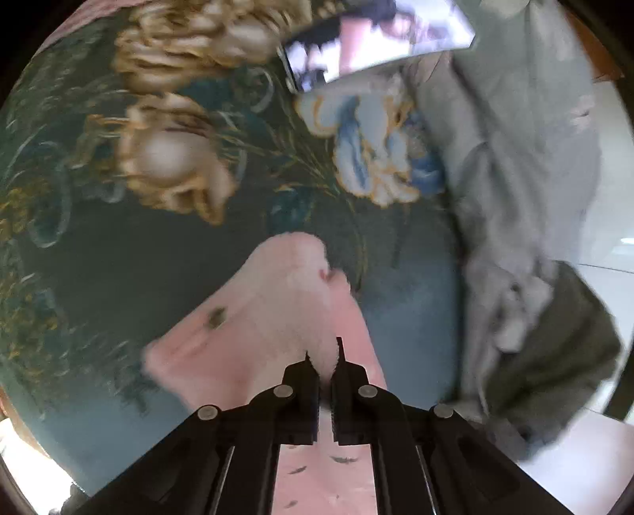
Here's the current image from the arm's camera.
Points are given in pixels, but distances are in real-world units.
Q1. What is the Euclidean distance between the spot at pixel (423, 386) and the spot at pixel (147, 254)? A rough figure will do.
A1. 34cm

Q2. Please tell me the depth of the spot at pixel (384, 85) as seen from the camera. A rough figure will do.
A2. 19cm

Q3. Estimate the distance between the camera and the spot at pixel (162, 276). A rough figure will do.
A3. 16cm

Q4. Range to the spot at pixel (423, 386)? A rough figure will do.
A4. 28cm

Q5. Any idea how far the spot at pixel (162, 276) is from the spot at pixel (384, 85)? A rough figure will do.
A5. 28cm

Q6. What distance is the spot at pixel (147, 254) from the camera at? A rough figure will do.
A6. 15cm

